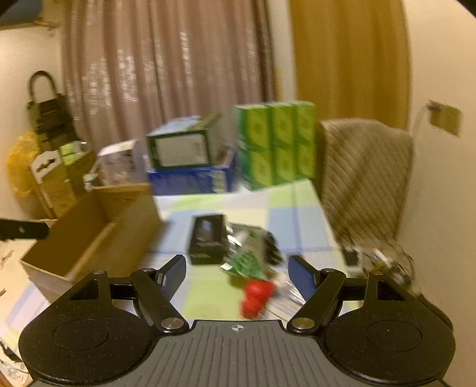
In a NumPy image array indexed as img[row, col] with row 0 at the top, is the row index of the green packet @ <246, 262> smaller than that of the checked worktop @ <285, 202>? no
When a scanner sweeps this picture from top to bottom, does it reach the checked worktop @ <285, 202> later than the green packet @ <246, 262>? no
